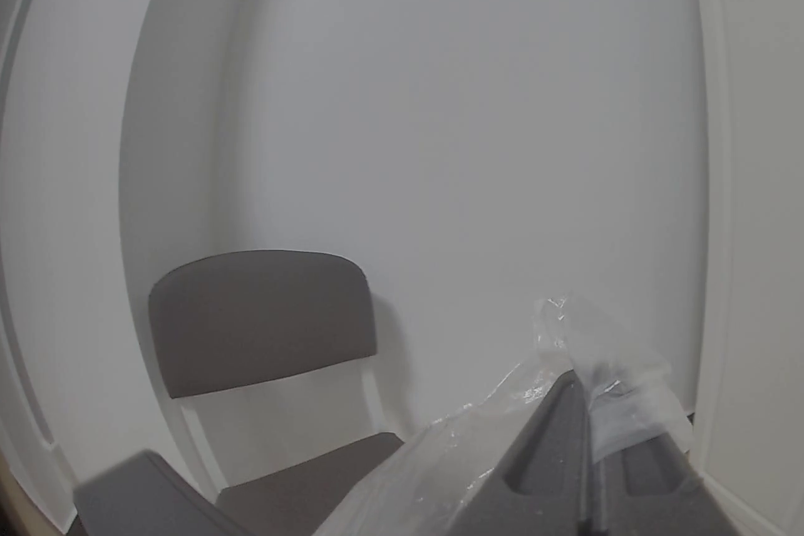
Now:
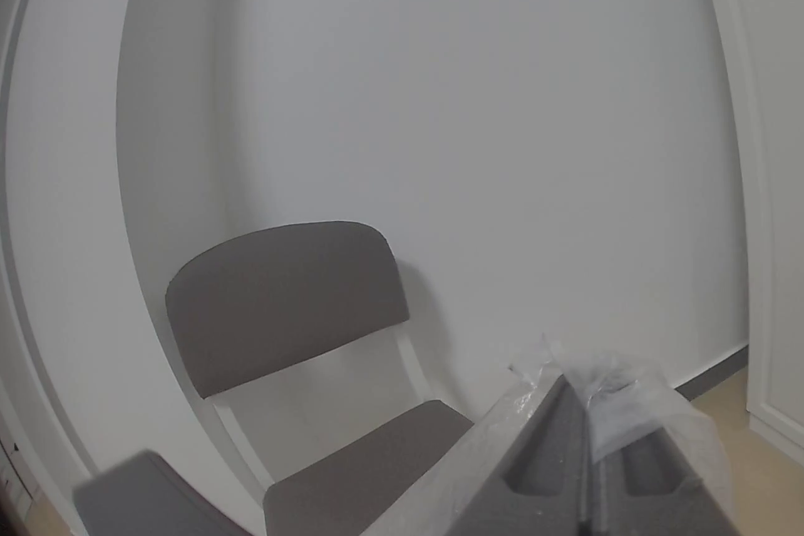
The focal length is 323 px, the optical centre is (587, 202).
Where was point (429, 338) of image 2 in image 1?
[391, 373]
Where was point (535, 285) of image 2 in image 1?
[498, 336]
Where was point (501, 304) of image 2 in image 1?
[464, 350]
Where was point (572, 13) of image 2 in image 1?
[572, 84]
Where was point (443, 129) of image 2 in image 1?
[434, 179]
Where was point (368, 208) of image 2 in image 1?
[351, 242]
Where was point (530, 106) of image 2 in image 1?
[518, 168]
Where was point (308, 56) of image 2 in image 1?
[316, 83]
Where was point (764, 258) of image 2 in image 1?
[717, 339]
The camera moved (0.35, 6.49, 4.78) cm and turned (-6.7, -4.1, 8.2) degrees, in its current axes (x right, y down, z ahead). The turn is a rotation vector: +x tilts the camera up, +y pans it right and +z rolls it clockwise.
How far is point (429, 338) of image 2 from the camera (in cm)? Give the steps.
Same point in image 1: (391, 373)
Lens distortion: too large to triangulate
Estimated depth ≈ 61.7 cm
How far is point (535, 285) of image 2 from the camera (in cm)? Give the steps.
Same point in image 1: (498, 336)
Lens distortion: too large to triangulate
Estimated depth ≈ 70.4 cm
